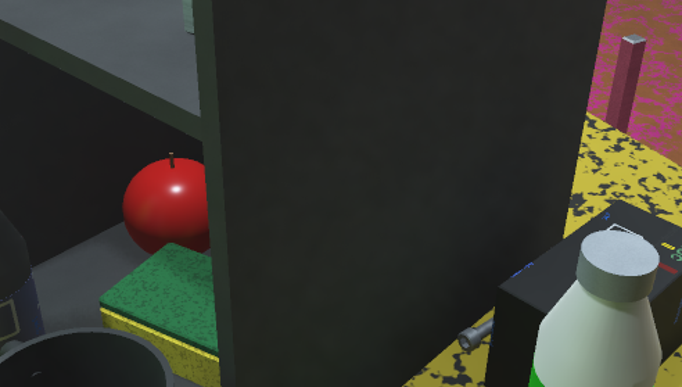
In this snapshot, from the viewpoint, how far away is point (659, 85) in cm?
277.0

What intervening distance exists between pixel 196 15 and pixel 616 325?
19.7 centimetres

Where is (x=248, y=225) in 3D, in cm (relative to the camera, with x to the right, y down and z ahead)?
(-3.5, 1.2, 34.7)

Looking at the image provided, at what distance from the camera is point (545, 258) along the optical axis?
48.6 cm

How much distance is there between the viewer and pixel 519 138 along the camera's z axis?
1.636 ft

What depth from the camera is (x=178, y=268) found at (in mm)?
521

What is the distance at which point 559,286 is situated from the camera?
1.530 ft

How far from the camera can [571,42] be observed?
504 mm

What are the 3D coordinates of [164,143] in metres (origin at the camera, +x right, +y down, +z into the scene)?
(-0.119, -0.034, 0.618)

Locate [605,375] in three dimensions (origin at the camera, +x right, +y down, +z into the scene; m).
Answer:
(0.104, 0.072, 0.358)

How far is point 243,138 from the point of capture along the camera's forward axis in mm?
326

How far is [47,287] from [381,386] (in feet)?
0.709

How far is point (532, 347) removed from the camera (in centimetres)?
46.5

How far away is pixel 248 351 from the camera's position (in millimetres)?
379
